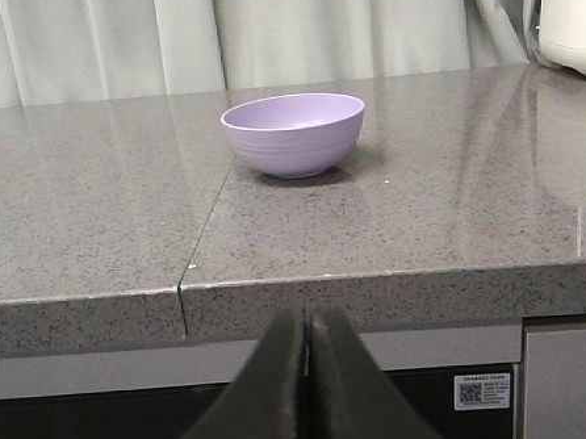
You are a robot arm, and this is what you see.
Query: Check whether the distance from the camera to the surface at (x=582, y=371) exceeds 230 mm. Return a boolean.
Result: true
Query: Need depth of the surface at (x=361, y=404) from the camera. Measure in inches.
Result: around 3 in
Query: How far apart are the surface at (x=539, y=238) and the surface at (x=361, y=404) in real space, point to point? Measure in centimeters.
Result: around 39 cm
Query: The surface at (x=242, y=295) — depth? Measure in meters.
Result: around 0.43 m
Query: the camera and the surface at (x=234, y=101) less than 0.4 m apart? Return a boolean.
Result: false
